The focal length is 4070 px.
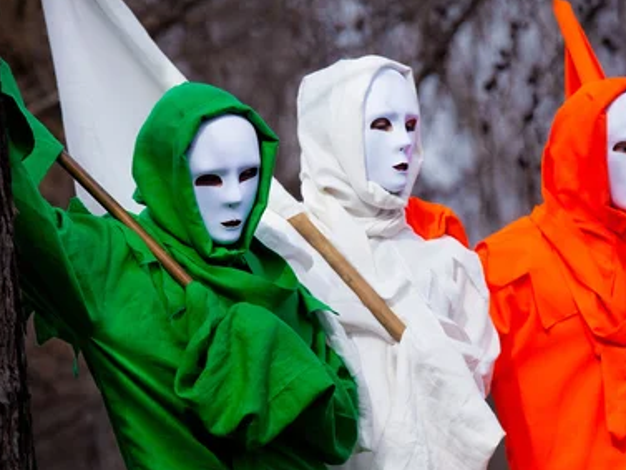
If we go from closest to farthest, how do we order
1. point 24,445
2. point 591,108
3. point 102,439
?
point 24,445 → point 591,108 → point 102,439

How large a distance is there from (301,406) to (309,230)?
6.61 ft

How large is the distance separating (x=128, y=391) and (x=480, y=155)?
7360mm

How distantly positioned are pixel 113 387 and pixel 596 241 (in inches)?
133

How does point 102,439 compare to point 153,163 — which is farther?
point 102,439

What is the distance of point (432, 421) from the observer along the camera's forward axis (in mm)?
11074

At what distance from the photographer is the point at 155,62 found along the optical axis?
11580mm

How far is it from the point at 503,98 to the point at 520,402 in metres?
3.52

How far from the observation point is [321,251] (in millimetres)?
11394

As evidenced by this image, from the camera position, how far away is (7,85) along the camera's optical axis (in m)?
9.18

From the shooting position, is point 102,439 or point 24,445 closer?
point 24,445

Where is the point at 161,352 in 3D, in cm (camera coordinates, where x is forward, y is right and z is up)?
(964, -36, -28)

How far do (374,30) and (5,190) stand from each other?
8.28 metres

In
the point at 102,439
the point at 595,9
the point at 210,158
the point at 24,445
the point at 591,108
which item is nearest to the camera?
the point at 24,445

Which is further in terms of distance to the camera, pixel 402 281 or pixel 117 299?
pixel 402 281

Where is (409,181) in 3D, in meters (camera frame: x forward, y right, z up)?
(11.83, 0.28, 0.15)

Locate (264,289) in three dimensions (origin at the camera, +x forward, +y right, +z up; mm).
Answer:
(9970, -118, -134)

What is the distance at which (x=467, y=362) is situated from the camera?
11.6 m

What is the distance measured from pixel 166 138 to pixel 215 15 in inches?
347

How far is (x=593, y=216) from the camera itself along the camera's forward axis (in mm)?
12761

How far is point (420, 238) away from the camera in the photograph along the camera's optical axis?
39.8 ft

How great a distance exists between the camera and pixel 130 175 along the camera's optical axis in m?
11.3

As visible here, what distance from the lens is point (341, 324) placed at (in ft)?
36.4
